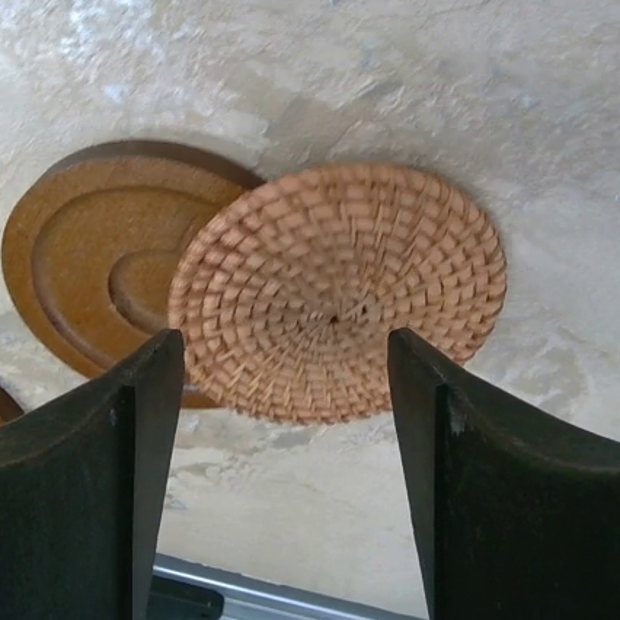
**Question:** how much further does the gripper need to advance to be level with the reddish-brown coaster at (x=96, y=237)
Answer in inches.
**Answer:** Around 1.6 in to go.

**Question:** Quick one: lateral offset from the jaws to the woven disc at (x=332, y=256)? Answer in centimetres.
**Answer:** It's 1.4 cm right.

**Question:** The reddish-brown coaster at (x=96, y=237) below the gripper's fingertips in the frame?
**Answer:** No.

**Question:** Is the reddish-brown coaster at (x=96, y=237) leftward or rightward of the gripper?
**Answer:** Confirmed: left.

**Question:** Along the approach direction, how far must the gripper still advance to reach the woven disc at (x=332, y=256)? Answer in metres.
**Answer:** It's 0.027 m.

